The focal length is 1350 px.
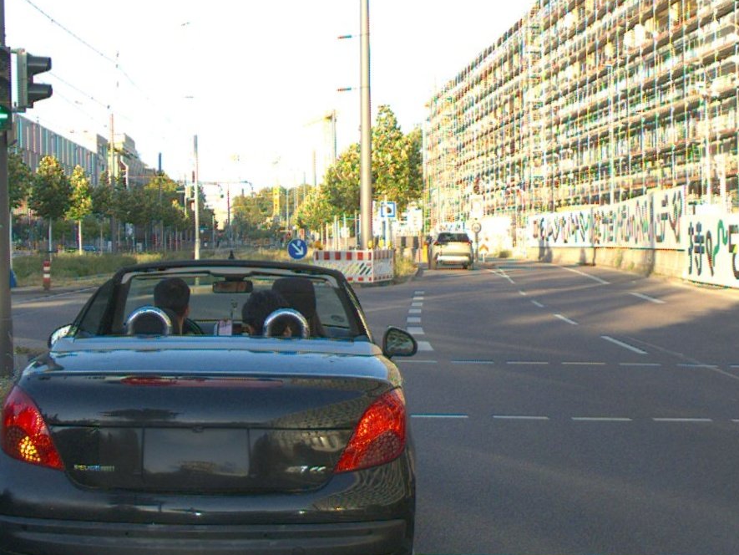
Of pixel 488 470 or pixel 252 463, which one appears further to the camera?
pixel 488 470

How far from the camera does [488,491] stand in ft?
27.1

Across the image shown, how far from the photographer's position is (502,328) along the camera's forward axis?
2294 centimetres

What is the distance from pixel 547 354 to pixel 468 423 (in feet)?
22.8

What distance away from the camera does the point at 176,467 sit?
495 cm

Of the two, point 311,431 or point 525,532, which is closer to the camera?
point 311,431

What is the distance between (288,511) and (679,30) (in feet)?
242

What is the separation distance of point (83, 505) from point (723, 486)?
4.95 metres

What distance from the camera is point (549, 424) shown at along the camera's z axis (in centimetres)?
1123

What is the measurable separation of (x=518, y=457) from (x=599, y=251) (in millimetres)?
63835

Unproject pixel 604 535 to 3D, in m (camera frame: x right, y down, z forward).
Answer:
(1.23, 1.28, 7.14)

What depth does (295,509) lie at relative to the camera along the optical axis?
489cm

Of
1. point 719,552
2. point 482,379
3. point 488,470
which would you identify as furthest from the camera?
point 482,379

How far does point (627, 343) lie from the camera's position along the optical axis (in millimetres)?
20049

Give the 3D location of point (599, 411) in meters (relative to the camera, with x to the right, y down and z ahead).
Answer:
(2.04, 1.13, 12.11)

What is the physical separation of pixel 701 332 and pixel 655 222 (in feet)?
96.2

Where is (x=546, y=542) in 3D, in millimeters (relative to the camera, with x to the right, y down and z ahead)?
(898, 1280, 6913)

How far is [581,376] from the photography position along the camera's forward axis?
15.2m

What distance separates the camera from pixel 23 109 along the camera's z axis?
13.8 m

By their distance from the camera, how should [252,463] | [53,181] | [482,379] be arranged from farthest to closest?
1. [53,181]
2. [482,379]
3. [252,463]

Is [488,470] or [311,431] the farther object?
[488,470]

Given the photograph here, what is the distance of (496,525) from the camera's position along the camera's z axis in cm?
729

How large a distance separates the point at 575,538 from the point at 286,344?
2164 mm
